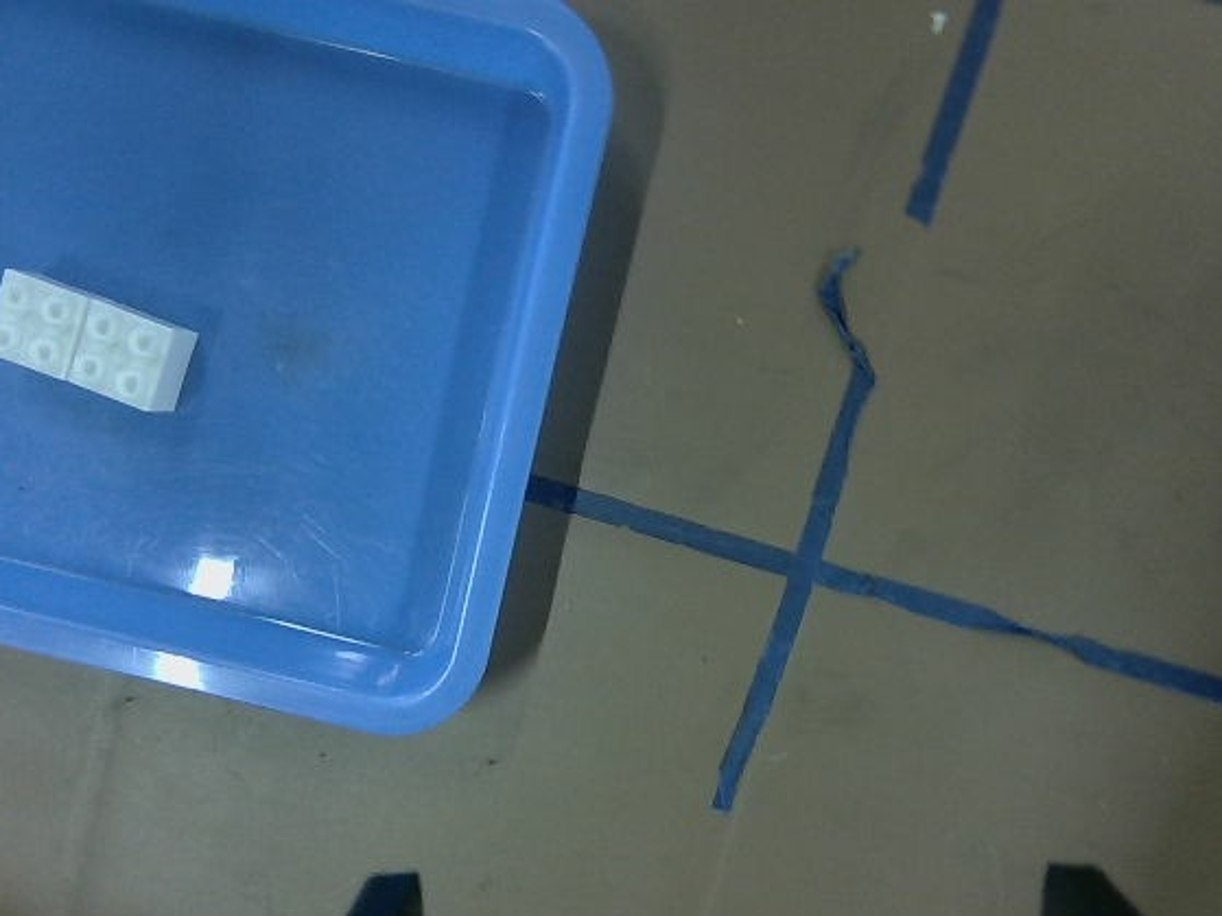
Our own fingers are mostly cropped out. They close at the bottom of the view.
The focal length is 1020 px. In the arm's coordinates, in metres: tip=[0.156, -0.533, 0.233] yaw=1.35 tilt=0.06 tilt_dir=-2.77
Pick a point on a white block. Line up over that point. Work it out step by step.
White block: at (38, 322)
Going straight down, the gripper lands at: (705, 638)
Error right in the picture ≈ -0.241 m
Error up in the picture ≈ 0.122 m
Picture right, in the arm's axes = (cos(yaw), sin(yaw)) = (cos(1.35), sin(1.35)) = (0.219, 0.976)
Picture up, in the arm's axes = (-sin(yaw), cos(yaw)) = (-0.976, 0.219)
Move = error right × picture right + error up × picture up = -0.241 × (0.219, 0.976) + 0.122 × (-0.976, 0.219) = (-0.172, -0.208) m
New position = tip + move = (0.156, -0.533) + (-0.172, -0.208) = (-0.016, -0.741) m
Length of the move = √((-0.172)² + (-0.208)²) = 0.270 m
Lined up already (within 0.02 m)? 0.270 ≥ 0.02, so no
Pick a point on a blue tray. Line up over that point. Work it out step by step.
Blue tray: at (344, 191)
Going straight down, the gripper lands at: (705, 638)
Error right in the picture ≈ -0.131 m
Error up in the picture ≈ 0.169 m
Picture right, in the arm's axes = (cos(yaw), sin(yaw)) = (cos(1.35), sin(1.35)) = (0.219, 0.976)
Picture up, in the arm's axes = (-sin(yaw), cos(yaw)) = (-0.976, 0.219)
Move = error right × picture right + error up × picture up = -0.131 × (0.219, 0.976) + 0.169 × (-0.976, 0.219) = (-0.194, -0.091) m
New position = tip + move = (0.156, -0.533) + (-0.194, -0.091) = (-0.038, -0.624) m
Length of the move = √((-0.194)² + (-0.091)²) = 0.214 m
Lined up already (within 0.02 m)? 0.214 ≥ 0.02, so no
